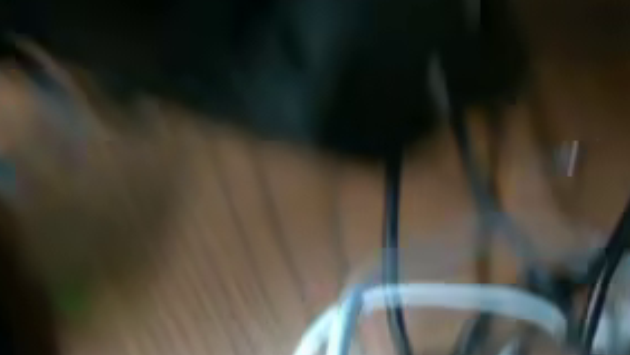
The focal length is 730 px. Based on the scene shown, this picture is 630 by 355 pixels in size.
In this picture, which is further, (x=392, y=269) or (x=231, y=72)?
(x=392, y=269)

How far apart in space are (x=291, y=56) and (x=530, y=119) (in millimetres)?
159

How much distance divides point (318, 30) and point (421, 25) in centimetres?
2.0

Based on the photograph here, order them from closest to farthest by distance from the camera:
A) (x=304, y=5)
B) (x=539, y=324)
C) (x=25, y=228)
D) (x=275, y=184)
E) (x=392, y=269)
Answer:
(x=304, y=5)
(x=539, y=324)
(x=392, y=269)
(x=275, y=184)
(x=25, y=228)

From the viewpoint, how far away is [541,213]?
0.254 metres

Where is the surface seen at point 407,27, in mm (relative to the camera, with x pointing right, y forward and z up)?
(16, 131, 26)

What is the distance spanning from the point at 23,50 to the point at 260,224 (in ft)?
0.563

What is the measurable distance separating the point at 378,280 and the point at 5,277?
0.173 m

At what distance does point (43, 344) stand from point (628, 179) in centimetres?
24.1

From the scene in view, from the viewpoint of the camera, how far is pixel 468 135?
271 millimetres

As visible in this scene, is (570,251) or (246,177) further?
(246,177)

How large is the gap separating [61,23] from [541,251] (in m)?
0.184

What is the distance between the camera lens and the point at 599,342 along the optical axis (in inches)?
9.27

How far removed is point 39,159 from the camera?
334mm

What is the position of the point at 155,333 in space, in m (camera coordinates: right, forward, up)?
(-0.065, 0.288, -0.064)

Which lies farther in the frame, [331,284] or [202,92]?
[331,284]

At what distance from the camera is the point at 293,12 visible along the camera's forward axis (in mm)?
129

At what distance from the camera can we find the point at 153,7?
0.124 metres

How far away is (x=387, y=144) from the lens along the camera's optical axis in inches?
5.55

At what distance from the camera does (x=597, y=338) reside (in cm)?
23.6

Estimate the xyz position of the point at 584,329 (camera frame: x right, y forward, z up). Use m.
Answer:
(0.089, 0.238, -0.051)

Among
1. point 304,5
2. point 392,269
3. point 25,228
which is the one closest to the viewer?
point 304,5

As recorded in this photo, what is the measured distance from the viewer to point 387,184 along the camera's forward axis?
276mm
